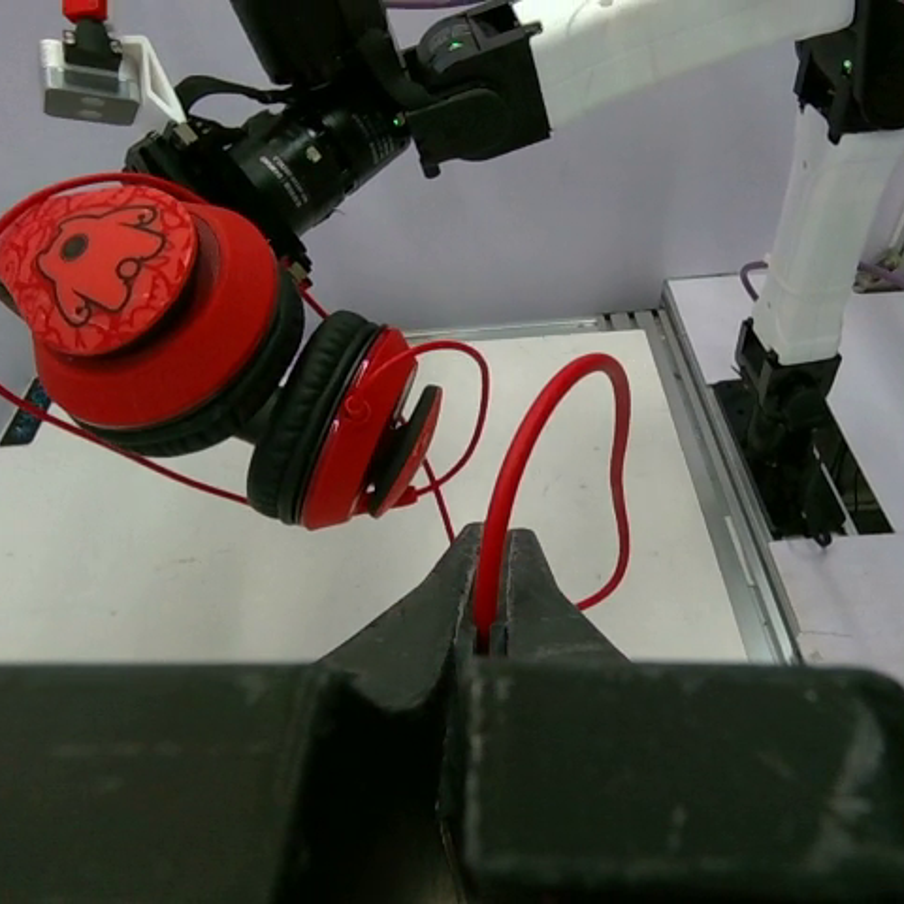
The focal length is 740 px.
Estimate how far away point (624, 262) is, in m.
0.886
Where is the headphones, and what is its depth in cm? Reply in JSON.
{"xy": [157, 302], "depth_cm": 20.9}
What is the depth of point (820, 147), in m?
0.475
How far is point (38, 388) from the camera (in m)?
0.810
